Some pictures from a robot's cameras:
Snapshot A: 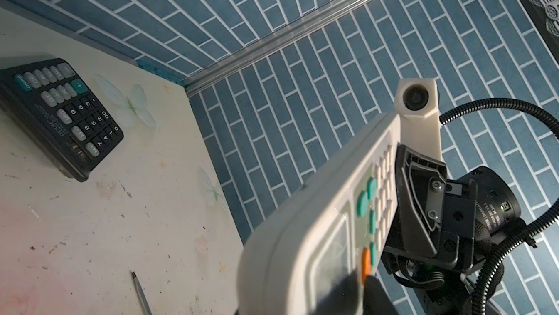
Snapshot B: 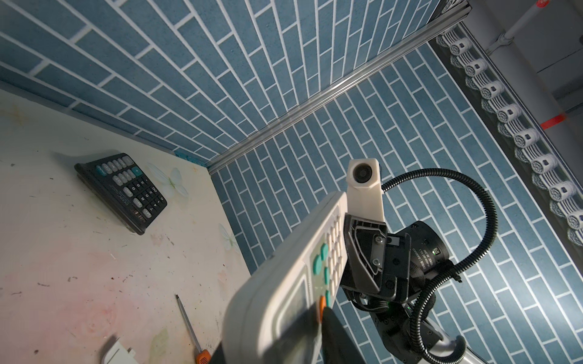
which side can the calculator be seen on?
left
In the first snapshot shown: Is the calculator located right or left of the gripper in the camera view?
left
